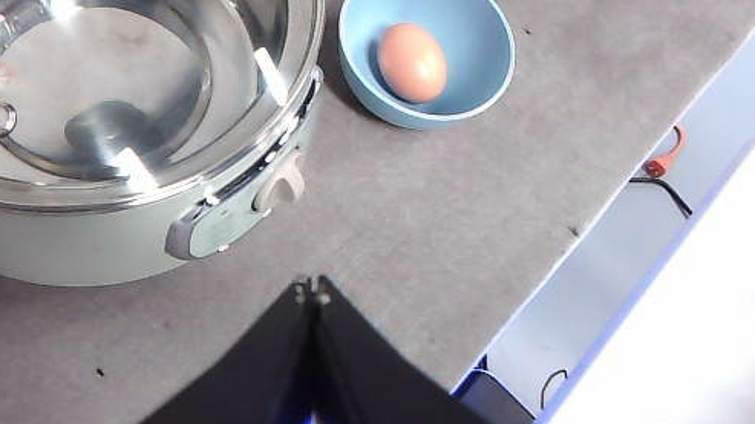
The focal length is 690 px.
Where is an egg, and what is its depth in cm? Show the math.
Location: (411, 58)
Opposite edges: (379, 63), (446, 63)
Apparent size = 446 - 379 = 67 px
True size ≈ 4.6 cm
Distance from the camera = focal length × true size / apparent size = 690 × 4.6 / 67 = 47.4 cm
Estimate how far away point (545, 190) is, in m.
0.488
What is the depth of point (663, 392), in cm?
44.8
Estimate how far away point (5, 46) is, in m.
0.423
